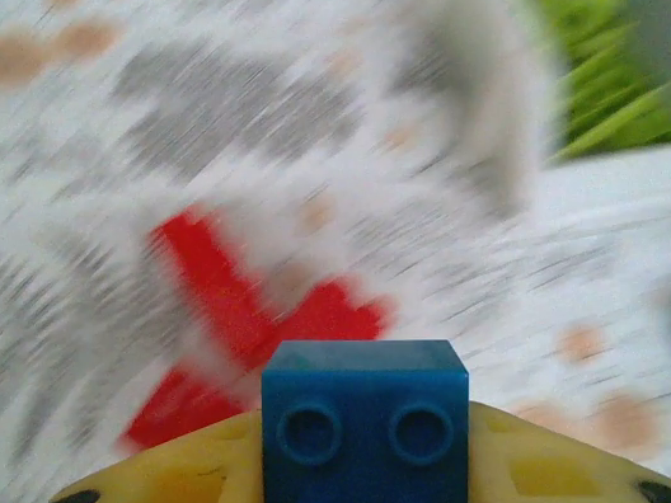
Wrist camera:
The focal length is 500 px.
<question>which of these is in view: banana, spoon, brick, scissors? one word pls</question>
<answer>Brick</answer>
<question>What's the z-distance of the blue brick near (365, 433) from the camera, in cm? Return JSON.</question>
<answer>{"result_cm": 8}</answer>
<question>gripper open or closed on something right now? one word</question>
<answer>Closed</answer>
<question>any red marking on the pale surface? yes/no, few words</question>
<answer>Yes, a red cross shape</answer>
